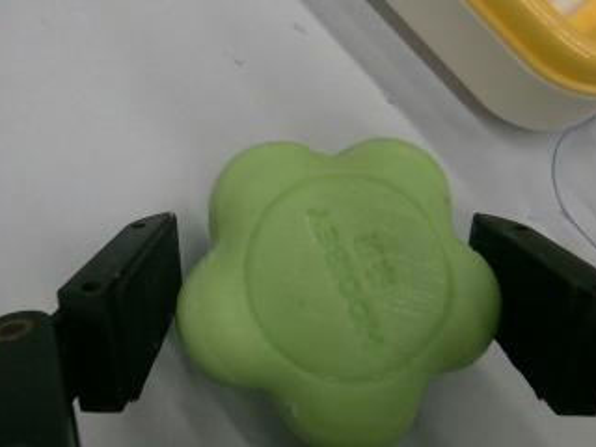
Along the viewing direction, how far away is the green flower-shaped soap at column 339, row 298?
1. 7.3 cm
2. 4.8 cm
1

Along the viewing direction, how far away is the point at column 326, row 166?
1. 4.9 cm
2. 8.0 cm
2

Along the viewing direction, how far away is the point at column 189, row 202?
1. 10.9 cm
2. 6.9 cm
1

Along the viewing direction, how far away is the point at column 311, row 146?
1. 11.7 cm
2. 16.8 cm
1

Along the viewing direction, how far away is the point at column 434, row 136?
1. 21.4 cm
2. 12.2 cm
2

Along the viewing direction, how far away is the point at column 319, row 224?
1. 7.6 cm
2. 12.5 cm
1

